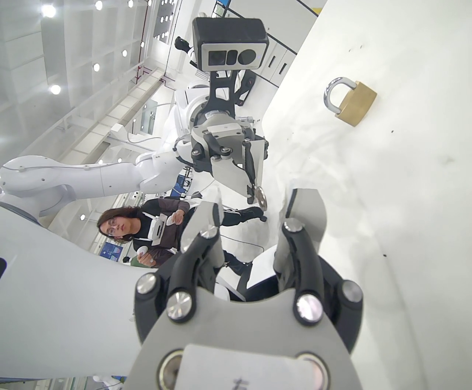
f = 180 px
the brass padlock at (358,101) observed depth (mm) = 204
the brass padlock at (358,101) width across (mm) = 57
